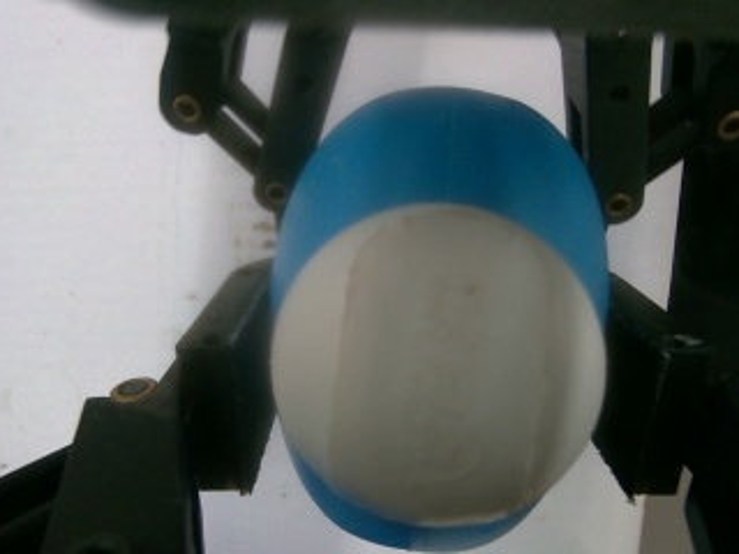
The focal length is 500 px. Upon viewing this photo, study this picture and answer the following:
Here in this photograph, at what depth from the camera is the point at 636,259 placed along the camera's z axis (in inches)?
11.62

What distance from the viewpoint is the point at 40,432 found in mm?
326

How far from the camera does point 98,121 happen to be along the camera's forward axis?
0.313 meters

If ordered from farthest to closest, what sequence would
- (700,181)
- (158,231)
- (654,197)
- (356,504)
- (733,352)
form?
(700,181) → (733,352) → (158,231) → (654,197) → (356,504)

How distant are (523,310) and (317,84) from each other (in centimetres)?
5.1

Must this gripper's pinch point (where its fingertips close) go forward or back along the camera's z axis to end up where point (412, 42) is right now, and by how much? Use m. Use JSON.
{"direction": "forward", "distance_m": 0.184}

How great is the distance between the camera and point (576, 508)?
0.304 metres

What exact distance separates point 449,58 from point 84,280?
0.265 metres

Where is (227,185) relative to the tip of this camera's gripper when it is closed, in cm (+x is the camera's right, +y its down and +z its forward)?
(-9.7, -6.4, 19.5)

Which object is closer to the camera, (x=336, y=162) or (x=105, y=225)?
(x=336, y=162)

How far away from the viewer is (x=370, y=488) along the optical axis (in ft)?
0.200

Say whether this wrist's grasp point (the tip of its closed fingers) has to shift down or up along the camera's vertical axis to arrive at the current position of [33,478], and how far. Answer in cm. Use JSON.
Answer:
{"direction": "down", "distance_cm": 1.9}

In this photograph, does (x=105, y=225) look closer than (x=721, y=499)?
No

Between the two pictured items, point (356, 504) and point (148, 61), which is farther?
point (148, 61)

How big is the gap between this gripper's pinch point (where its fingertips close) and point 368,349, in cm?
5.6

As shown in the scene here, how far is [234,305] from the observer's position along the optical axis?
0.271ft

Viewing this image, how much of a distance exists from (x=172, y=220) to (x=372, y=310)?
28.6 centimetres

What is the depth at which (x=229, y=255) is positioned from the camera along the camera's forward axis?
31.1cm

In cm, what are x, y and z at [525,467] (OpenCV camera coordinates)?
(1.9, 2.3, 6.0)

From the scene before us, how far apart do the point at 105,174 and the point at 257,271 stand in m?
0.268

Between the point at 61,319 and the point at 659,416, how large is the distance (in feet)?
1.137

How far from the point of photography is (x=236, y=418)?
0.074 m

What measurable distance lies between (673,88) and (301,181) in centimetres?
6.0

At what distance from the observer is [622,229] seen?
0.965 ft

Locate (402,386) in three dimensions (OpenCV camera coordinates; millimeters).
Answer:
(4, 13, 58)

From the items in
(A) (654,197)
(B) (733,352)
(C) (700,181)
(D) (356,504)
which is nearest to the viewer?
(D) (356,504)

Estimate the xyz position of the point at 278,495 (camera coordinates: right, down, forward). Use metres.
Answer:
(-0.058, 0.138, 0.316)
